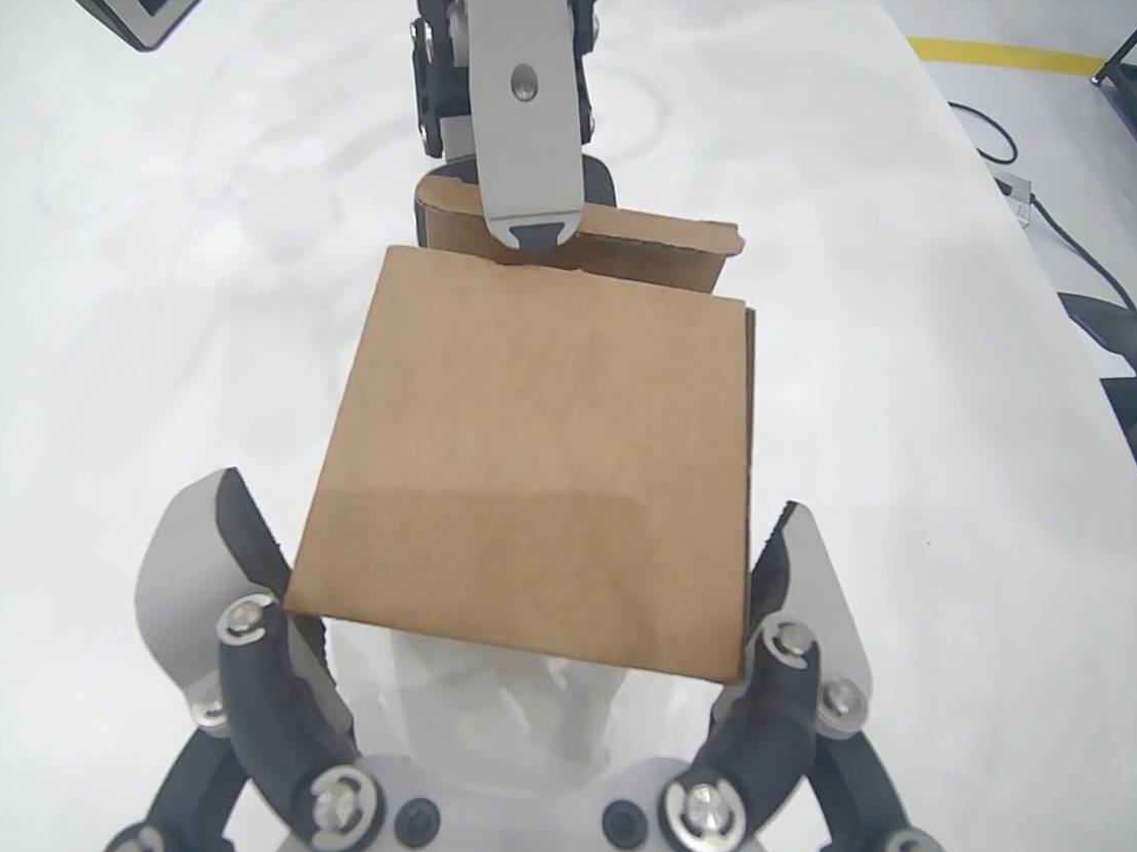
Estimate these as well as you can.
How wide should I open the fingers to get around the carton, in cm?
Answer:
About 8.2 cm across.
